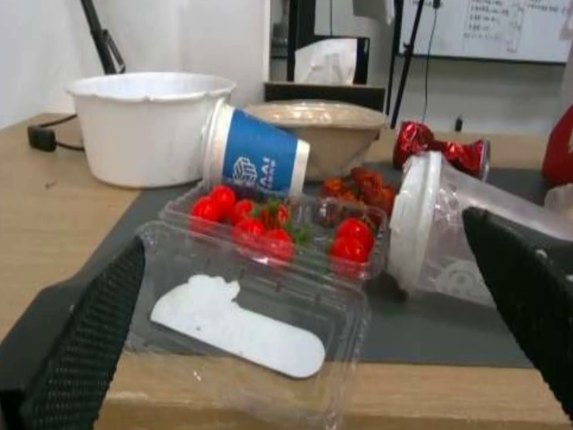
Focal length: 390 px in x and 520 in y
The toppled blue paper cup near (x=258, y=154) is how far from the camera?
1. 43.2 centimetres
2. 24.4 centimetres
3. 76.4 centimetres
1.
The surface at (x=336, y=134) is how far from the camera?
1. 28.4 centimetres
2. 81.9 centimetres
3. 48.2 centimetres
4. 139.0 centimetres
3.
The surface at (x=521, y=69) is how far from the camera?
1. 602.4 centimetres
2. 1252.7 centimetres
3. 2604.9 centimetres
4. 289.7 centimetres
4.
The surface at (x=346, y=0) is how far from the camera?
1. 262.5 centimetres
2. 179.2 centimetres
3. 122.4 centimetres
1.
The surface at (x=555, y=261) is how far from the camera?
1. 16.7 centimetres
2. 8.6 centimetres
2.
